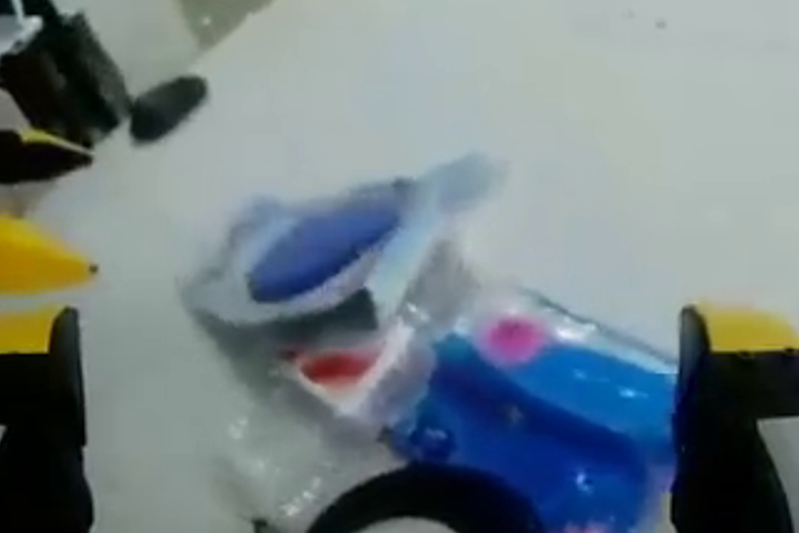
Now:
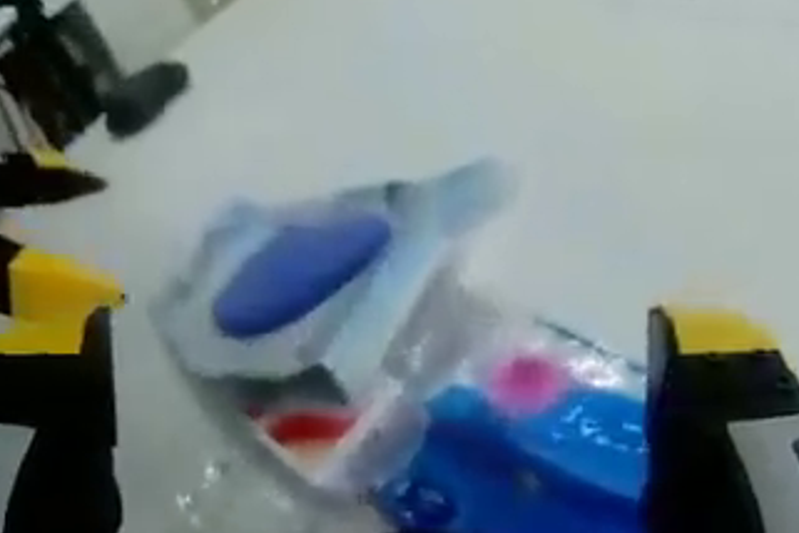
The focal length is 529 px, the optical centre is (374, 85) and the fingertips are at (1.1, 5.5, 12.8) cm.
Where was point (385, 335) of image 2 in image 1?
[394, 299]
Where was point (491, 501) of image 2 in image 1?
[483, 434]
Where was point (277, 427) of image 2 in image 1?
[304, 377]
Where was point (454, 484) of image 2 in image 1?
[454, 423]
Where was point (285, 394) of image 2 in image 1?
[310, 350]
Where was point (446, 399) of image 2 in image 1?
[445, 349]
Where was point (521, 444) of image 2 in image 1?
[506, 381]
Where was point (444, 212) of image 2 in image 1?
[441, 200]
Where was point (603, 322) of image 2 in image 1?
[580, 296]
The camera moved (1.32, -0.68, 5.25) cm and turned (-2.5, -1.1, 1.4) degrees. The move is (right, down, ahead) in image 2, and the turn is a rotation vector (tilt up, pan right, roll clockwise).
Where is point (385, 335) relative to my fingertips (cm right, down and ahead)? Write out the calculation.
Match in image 1: (394, 299)
Lens distortion: too large to triangulate
Depth by eye ≈ 13.2 cm
Right of the camera ≈ 0.3 cm
Down from the camera ≈ 6.8 cm
Offset = (right, down, depth) - fingertips = (0.3, 6.8, 13.2) - (1.1, 5.5, 12.8) = (-0.8, 1.3, 0.4) cm
Would closing now pinch that exact spot? maybe
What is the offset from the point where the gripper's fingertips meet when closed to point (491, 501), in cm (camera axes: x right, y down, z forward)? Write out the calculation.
Match in image 1: (483, 434)
Lens distortion: too large to triangulate
Depth by eye ≈ 14.4 cm
Right of the camera ≈ 4.3 cm
Down from the camera ≈ 15.1 cm
Offset = (right, down, depth) - fingertips = (4.3, 15.1, 14.4) - (1.1, 5.5, 12.8) = (3.2, 9.6, 1.6) cm
Would closing now pinch that exact spot? no
